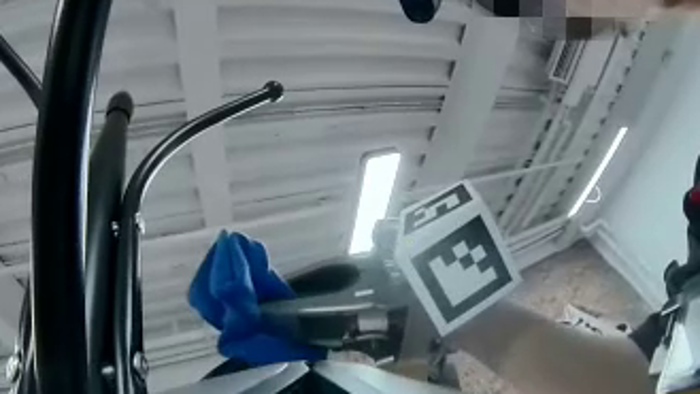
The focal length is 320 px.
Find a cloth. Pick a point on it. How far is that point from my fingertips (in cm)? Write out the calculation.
Where the fingertips would meet: pixel (328, 351), depth ≈ 11.0 cm
Cloth: pixel (237, 292), depth ≈ 21.5 cm
Forward = object depth − fingertip depth = 21.5 − 11.0 = 10.5 cm
Right of the fingertips ≈ -5.6 cm
Down from the fingertips ≈ 0.8 cm
Straight-line distance = √(forward² + right² + down²) = √(10.5² + (-5.6)² + 0.8²) = 11.9 cm
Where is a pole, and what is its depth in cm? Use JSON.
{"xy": [69, 220], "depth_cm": 7.2}
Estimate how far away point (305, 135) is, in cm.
193.7
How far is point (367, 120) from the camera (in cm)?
203.1
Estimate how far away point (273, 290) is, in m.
0.25
